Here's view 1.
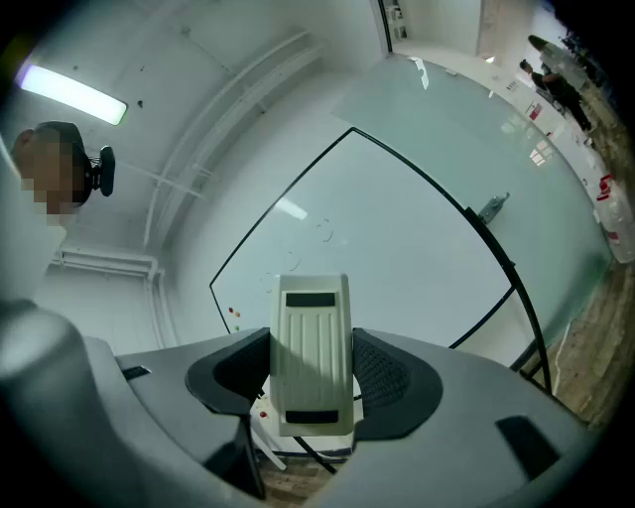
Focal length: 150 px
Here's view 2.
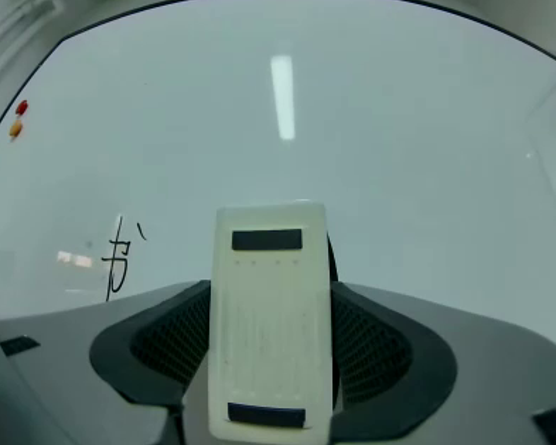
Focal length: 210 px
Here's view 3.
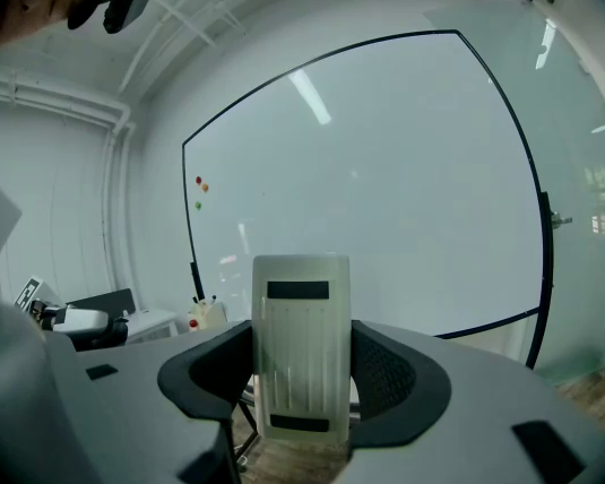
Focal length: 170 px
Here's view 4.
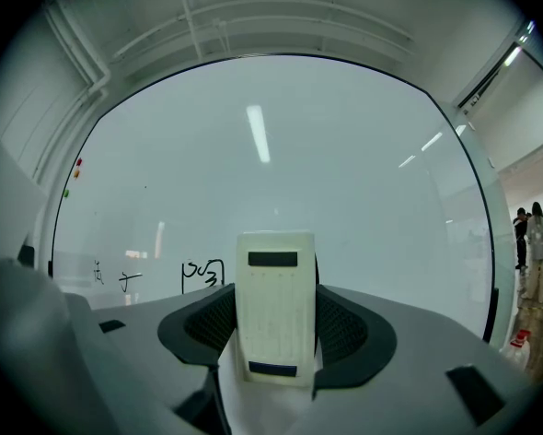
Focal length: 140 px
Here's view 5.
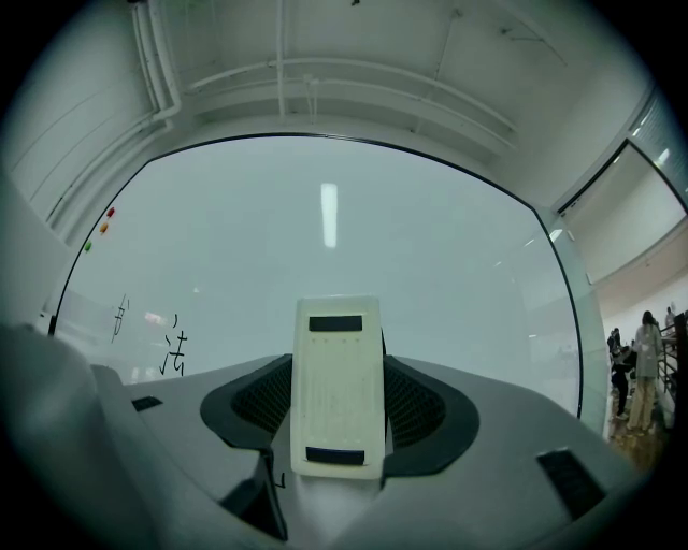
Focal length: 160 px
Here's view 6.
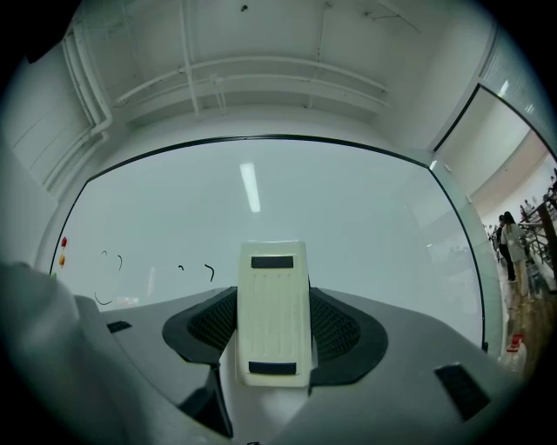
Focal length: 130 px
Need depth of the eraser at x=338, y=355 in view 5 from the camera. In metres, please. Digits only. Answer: 0.09
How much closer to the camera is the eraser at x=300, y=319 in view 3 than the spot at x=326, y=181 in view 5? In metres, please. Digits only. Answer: 0.11
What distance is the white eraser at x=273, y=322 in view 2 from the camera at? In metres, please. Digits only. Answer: 0.10
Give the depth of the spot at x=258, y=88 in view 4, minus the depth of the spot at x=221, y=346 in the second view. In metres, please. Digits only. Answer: 0.09
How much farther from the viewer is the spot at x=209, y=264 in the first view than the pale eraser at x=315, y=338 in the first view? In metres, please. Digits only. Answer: 1.34
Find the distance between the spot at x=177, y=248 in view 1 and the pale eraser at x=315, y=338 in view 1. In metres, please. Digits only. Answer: 2.91
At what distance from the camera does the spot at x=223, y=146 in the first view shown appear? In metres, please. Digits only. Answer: 1.59
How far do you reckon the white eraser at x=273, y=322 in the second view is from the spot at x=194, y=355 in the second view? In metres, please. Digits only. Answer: 0.04
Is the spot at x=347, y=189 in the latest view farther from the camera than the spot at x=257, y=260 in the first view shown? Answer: no
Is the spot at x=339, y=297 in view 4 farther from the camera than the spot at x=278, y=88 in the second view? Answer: no
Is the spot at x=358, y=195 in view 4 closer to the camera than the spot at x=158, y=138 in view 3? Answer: yes
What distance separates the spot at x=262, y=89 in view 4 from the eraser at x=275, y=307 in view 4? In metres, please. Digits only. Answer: 0.29
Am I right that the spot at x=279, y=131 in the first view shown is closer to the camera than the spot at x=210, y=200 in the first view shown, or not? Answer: yes
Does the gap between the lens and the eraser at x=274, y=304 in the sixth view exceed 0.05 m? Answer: yes
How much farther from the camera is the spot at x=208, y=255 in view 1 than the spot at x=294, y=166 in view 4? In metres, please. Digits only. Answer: 1.33
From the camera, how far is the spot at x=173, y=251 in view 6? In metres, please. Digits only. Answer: 0.13
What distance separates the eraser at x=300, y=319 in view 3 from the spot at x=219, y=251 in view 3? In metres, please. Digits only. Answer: 0.61
